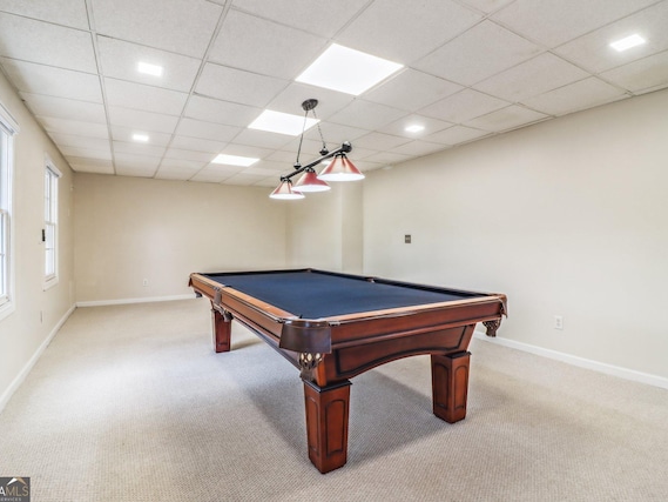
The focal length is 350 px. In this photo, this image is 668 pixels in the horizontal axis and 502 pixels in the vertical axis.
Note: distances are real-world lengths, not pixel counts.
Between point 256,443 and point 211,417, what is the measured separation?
46 centimetres

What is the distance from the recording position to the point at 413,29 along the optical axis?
201cm

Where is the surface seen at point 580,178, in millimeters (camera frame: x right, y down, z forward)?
(2287, -675, 3295)

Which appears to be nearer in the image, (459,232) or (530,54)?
(530,54)

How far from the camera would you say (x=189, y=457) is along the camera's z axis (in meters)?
1.87

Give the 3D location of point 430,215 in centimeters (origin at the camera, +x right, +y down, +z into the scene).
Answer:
(130, -48, 478)

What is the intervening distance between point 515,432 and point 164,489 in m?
1.95

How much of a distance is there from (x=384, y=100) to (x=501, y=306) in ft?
6.15

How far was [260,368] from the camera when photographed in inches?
126

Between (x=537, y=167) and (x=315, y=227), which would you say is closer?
(x=537, y=167)

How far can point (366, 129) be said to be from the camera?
12.2 feet

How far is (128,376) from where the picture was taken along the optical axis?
2.99m

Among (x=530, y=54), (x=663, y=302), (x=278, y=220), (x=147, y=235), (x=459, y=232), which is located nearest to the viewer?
(x=530, y=54)

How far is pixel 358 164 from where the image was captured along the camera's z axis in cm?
530

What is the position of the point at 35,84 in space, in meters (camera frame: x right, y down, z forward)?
(-2.24, -1.25, 2.63)

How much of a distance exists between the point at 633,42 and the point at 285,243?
21.8 feet

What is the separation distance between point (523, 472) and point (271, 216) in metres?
6.80

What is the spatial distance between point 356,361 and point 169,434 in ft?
4.10

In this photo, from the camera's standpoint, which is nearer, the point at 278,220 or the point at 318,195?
the point at 318,195

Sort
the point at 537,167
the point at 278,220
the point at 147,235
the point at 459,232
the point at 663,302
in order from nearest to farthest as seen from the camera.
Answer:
the point at 663,302, the point at 537,167, the point at 459,232, the point at 147,235, the point at 278,220

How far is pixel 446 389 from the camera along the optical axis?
2.23m

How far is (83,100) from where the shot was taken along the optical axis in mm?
2939

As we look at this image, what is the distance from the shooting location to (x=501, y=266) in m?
3.97
